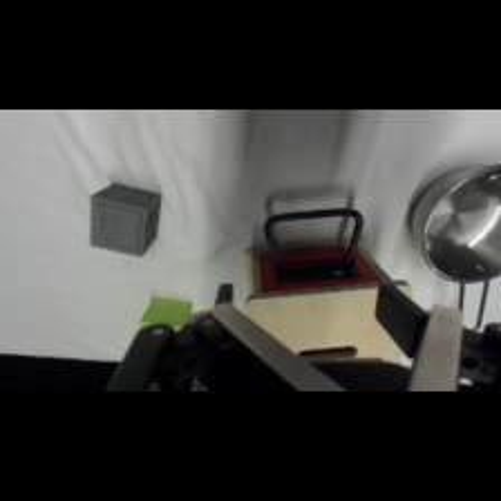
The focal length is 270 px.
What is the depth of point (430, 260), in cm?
31.3
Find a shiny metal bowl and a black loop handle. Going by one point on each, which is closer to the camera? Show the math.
Shiny metal bowl: at (457, 222), depth ≈ 33.5 cm
Black loop handle: at (332, 213), depth ≈ 28.5 cm
Depths: 28.5 < 33.5
Closer: black loop handle
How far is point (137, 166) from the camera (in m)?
0.304
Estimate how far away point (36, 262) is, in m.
0.353
